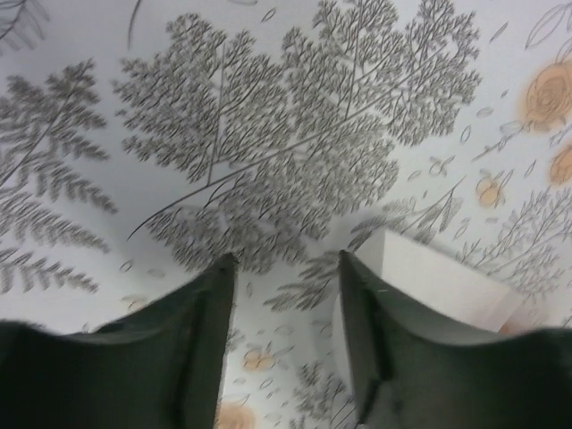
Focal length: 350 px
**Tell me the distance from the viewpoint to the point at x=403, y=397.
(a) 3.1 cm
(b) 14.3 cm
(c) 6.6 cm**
(c)

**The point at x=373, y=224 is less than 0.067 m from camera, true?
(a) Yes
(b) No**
(b)

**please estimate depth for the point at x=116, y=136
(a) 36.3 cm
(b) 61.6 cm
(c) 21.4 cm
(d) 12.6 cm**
(d)

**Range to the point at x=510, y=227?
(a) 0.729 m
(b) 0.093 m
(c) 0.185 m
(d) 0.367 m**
(c)

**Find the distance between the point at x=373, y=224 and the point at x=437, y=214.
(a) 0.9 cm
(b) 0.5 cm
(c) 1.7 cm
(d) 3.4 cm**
(d)

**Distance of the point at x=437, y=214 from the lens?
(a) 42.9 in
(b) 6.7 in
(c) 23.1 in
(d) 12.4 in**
(b)

